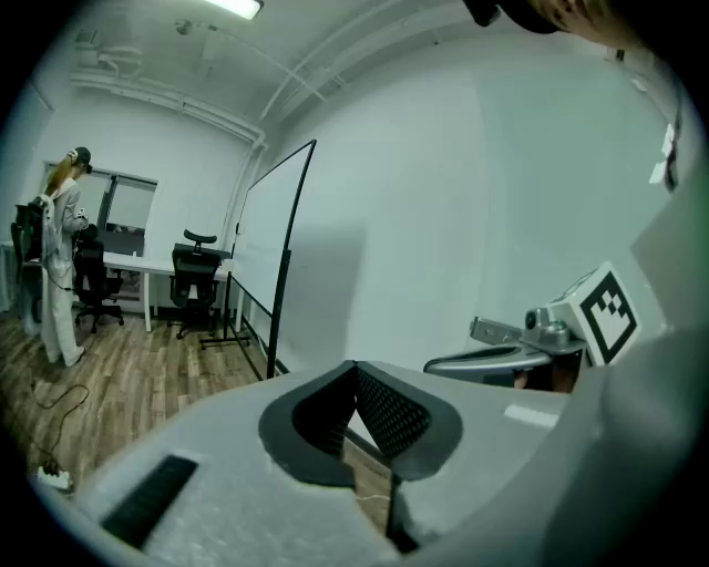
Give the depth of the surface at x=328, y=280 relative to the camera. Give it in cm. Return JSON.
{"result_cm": 114.5}
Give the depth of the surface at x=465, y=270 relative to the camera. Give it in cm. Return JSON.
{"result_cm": 62.9}
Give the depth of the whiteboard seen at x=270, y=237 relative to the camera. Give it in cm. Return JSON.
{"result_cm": 82.6}
